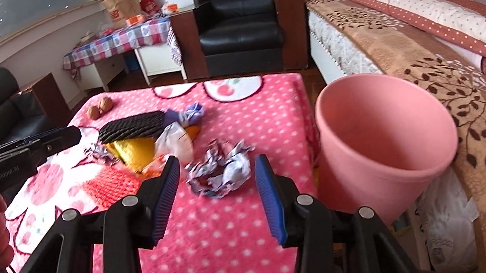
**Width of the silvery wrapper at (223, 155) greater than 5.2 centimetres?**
Yes

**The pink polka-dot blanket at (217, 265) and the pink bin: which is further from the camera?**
The pink bin

